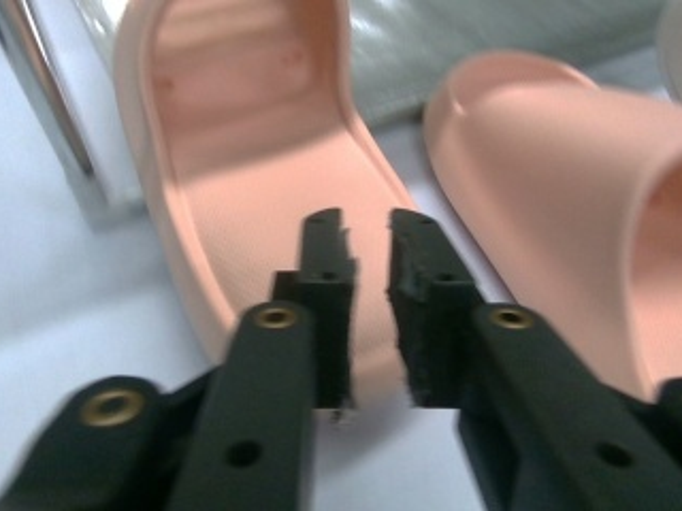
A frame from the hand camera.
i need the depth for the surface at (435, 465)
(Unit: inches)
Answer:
6.2
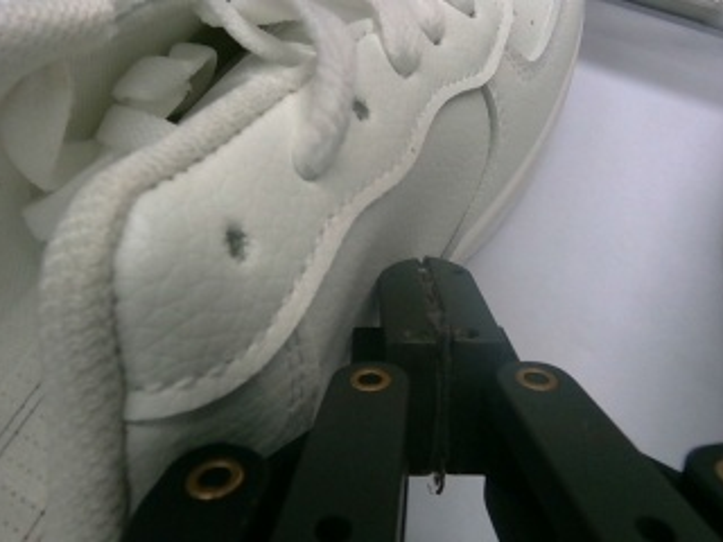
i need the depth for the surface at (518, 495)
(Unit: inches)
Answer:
2.6
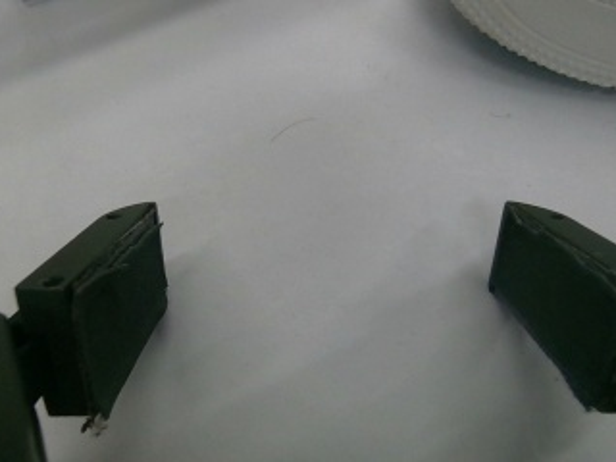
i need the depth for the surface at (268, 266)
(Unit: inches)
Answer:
4.3
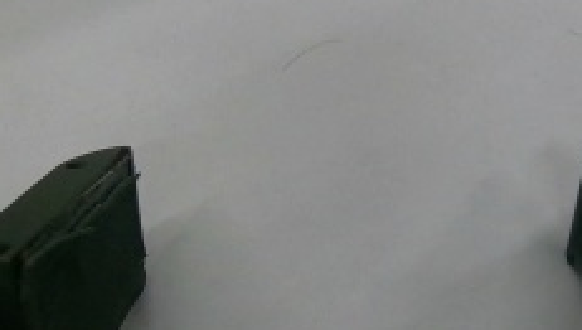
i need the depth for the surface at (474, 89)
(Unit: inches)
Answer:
4.7
